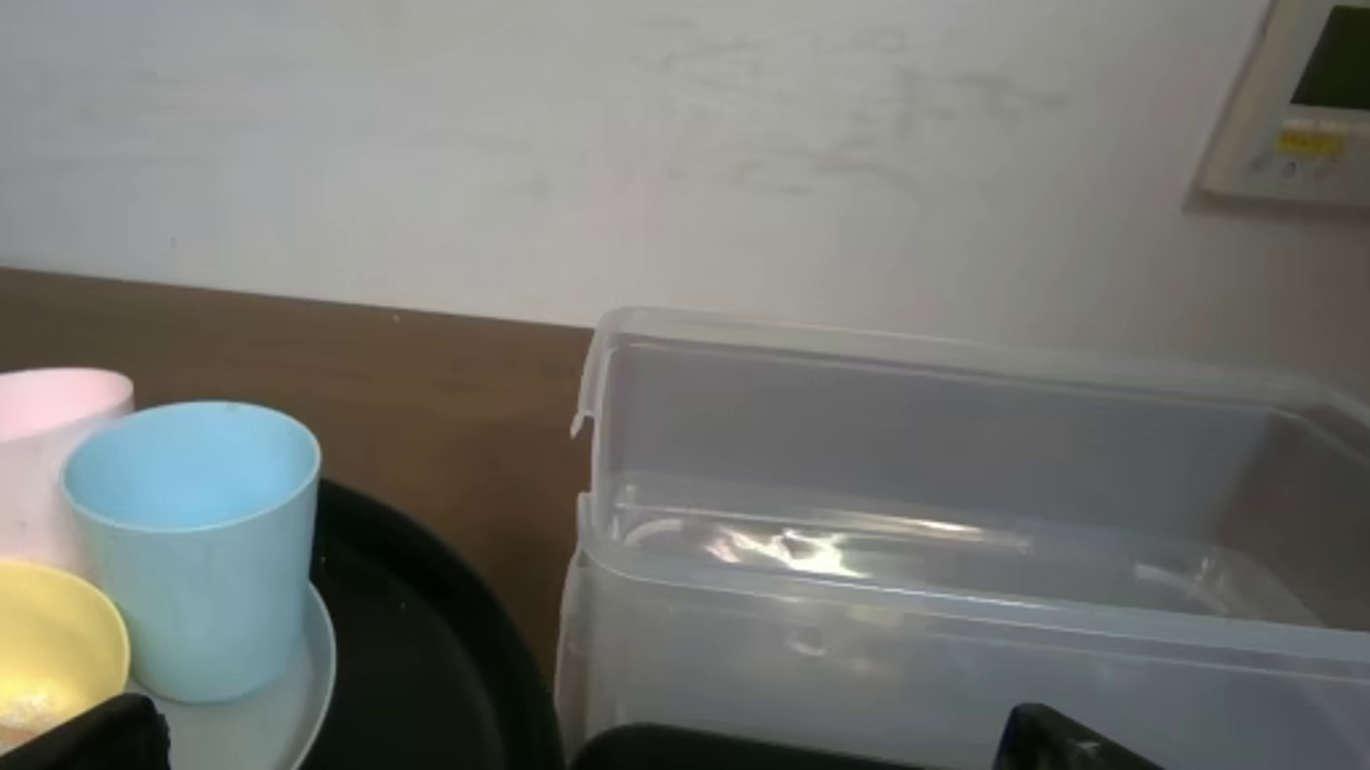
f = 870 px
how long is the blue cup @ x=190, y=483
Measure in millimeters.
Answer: 100
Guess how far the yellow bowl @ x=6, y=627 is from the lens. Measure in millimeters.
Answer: 269
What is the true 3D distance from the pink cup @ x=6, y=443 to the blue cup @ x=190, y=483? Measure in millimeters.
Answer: 58
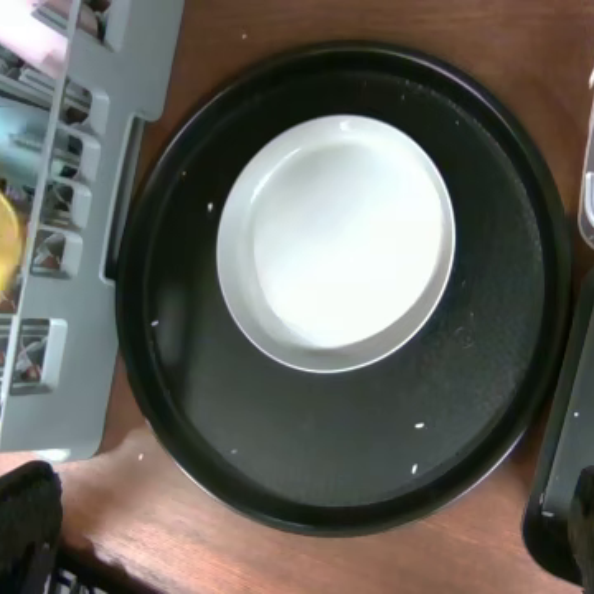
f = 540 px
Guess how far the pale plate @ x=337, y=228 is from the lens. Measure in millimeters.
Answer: 408
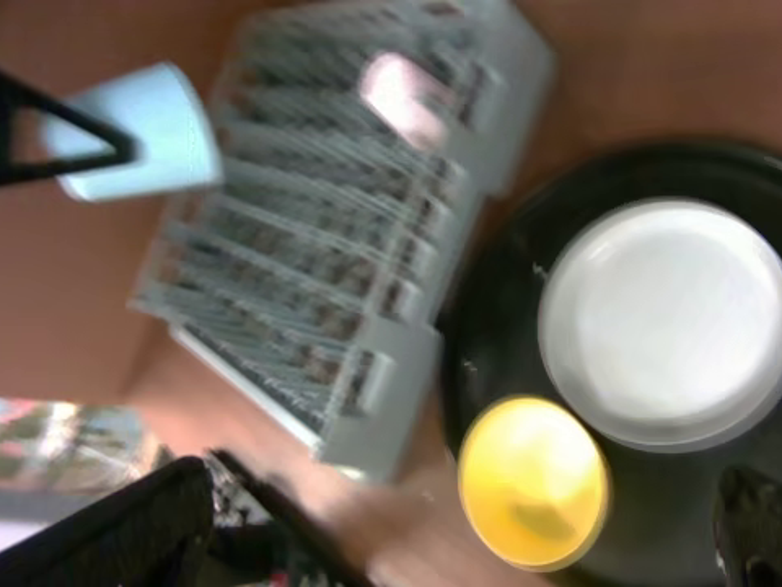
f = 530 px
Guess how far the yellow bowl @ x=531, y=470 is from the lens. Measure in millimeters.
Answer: 446
